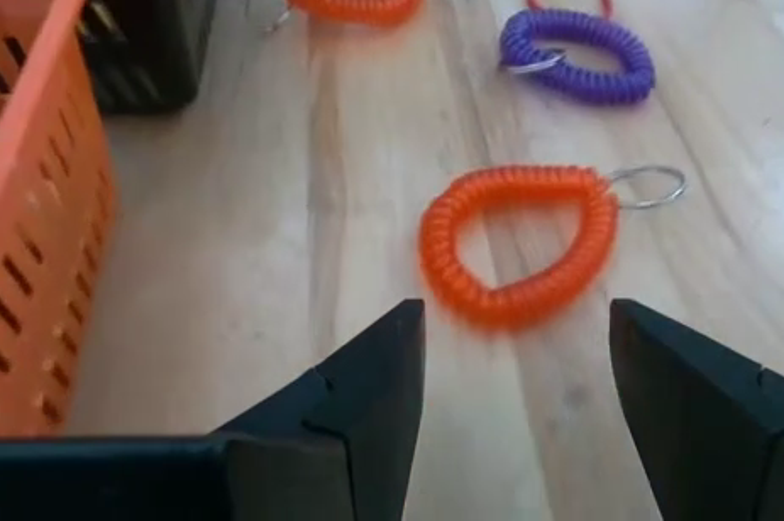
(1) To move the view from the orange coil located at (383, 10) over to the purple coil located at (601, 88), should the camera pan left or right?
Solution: right
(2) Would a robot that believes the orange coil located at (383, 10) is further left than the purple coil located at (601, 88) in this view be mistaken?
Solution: no
